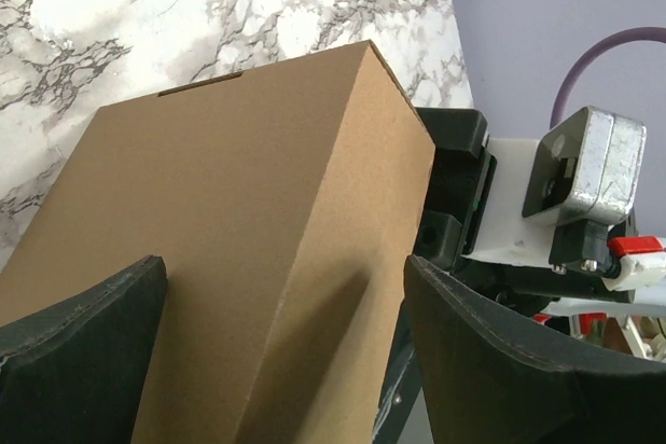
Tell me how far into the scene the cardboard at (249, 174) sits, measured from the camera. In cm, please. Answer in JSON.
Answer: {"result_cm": 15.4}
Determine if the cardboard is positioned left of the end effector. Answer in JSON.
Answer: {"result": true}
